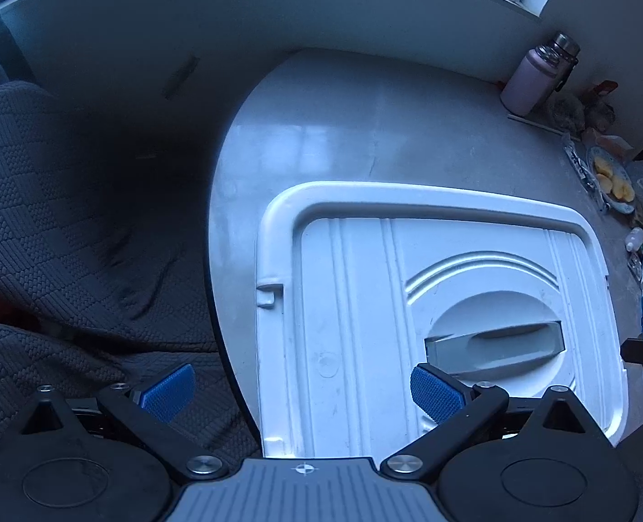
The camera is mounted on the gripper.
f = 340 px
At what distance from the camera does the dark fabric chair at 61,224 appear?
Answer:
Somewhere near 49.9 centimetres.
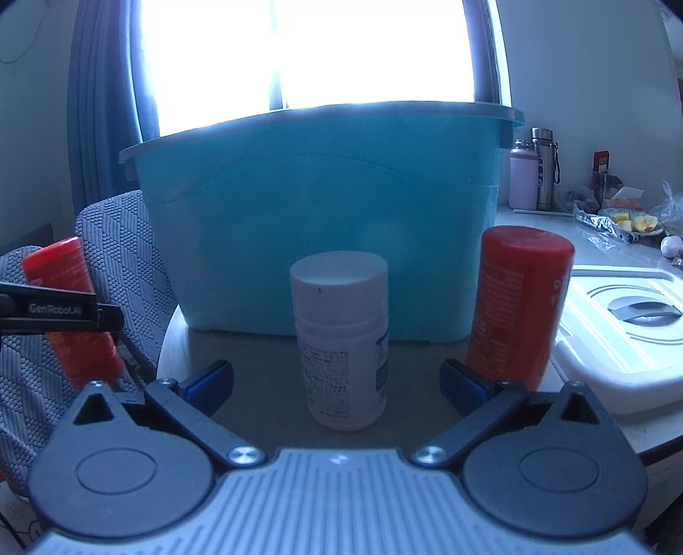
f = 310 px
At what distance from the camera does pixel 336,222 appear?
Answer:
Somewhere near 20.0 centimetres.
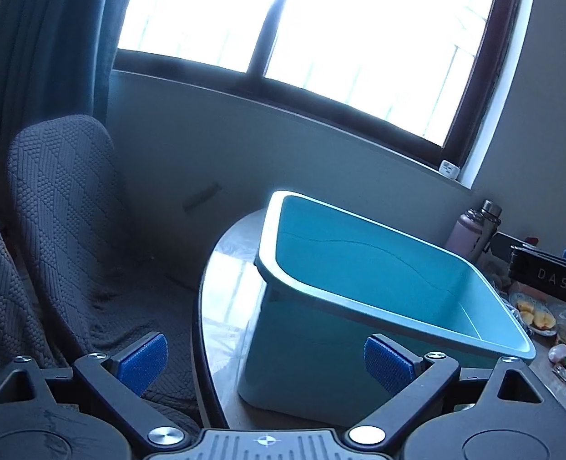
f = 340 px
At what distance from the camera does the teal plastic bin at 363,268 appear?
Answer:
Somewhere near 45.1 centimetres.
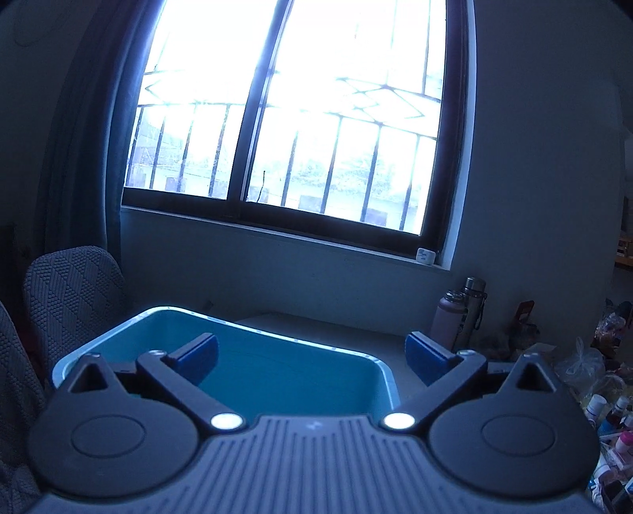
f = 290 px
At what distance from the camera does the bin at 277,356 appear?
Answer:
Somewhere near 34.7 centimetres.
